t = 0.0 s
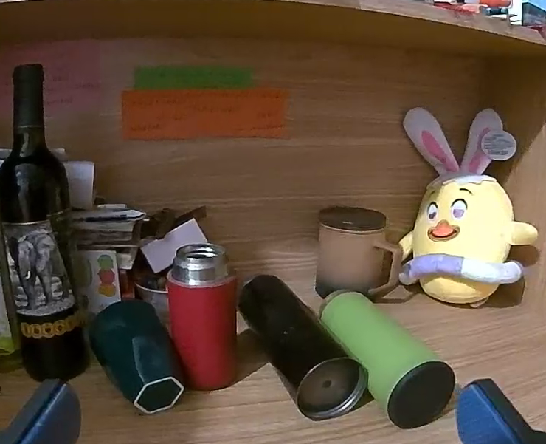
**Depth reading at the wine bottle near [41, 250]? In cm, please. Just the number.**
35.4

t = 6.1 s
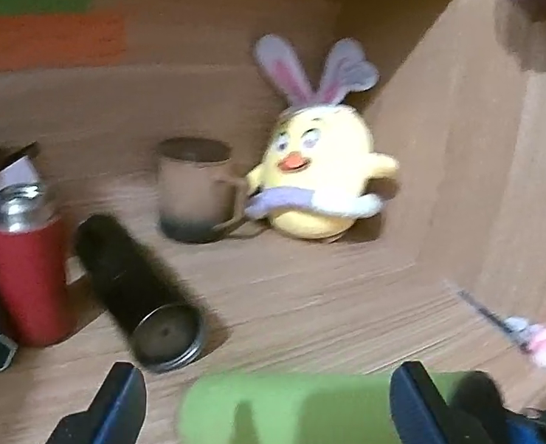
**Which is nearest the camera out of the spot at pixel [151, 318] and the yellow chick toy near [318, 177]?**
spot at pixel [151, 318]

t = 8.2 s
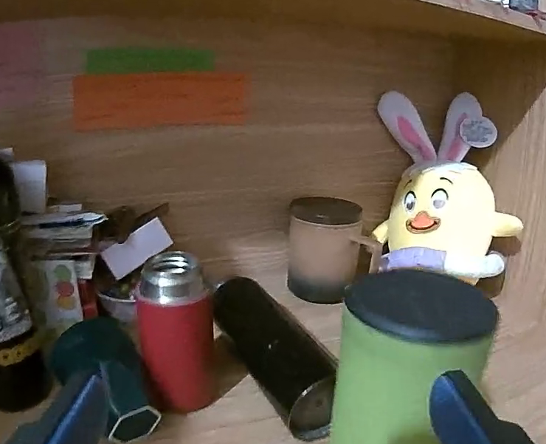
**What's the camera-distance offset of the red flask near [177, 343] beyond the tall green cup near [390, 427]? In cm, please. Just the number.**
16.5

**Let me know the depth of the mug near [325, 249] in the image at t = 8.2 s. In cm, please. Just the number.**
52.7

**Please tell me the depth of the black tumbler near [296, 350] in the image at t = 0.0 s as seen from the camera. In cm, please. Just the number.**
37.4

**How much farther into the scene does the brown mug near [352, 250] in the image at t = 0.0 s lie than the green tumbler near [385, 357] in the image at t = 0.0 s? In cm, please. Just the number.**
19.9

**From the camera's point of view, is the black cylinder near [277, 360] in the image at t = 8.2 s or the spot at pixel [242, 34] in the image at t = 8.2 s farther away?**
spot at pixel [242, 34] in the image at t = 8.2 s

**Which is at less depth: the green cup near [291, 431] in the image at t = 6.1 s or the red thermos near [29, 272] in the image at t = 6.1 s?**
green cup

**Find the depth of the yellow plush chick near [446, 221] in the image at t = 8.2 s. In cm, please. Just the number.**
52.6

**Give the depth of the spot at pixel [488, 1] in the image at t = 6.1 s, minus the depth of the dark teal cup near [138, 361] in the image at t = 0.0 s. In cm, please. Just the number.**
7.9

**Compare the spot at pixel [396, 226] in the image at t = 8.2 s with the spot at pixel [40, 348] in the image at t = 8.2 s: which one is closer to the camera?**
spot at pixel [40, 348] in the image at t = 8.2 s

